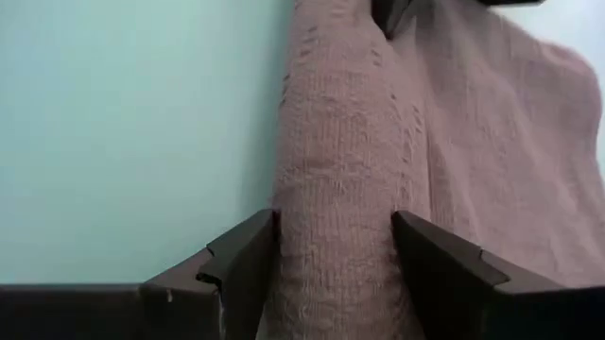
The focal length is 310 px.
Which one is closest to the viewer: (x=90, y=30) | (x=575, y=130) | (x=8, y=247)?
(x=8, y=247)

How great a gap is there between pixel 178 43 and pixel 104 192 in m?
0.07

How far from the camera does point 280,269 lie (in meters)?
0.10

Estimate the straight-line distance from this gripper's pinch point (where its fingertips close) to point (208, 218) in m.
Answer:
0.04

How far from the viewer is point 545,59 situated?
19.7cm

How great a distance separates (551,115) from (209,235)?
0.715 feet

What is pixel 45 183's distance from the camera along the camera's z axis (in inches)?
3.69

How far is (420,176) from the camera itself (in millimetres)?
123

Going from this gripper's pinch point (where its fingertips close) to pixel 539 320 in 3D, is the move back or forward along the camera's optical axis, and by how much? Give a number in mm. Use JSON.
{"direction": "back", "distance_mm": 60}

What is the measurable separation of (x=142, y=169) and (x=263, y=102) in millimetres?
58

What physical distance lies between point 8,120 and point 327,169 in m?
0.10

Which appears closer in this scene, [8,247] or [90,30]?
[8,247]

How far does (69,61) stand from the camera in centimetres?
11.0

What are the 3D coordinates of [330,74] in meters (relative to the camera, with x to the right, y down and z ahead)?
(0.010, -0.038, 0.121)

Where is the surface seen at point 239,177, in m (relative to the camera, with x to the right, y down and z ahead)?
(-0.025, 0.002, 0.121)

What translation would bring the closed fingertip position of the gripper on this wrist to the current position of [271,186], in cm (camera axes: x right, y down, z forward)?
(-2.4, -1.2, 1.7)

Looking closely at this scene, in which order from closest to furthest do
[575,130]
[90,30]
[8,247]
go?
[8,247]
[90,30]
[575,130]

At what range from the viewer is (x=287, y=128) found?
0.379 ft

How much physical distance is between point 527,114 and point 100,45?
0.23 m

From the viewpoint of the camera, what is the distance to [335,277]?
0.09 m

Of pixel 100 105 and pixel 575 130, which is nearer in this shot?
pixel 100 105

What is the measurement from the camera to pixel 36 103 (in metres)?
0.10

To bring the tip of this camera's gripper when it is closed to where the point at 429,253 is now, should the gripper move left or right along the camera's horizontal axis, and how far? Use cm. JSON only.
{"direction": "right", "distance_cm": 2.3}

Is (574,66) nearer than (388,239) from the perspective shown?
No

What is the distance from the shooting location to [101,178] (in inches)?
3.97

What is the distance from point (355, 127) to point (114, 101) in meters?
0.09

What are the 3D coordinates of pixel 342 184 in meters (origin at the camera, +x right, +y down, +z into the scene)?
(0.013, 0.004, 0.103)
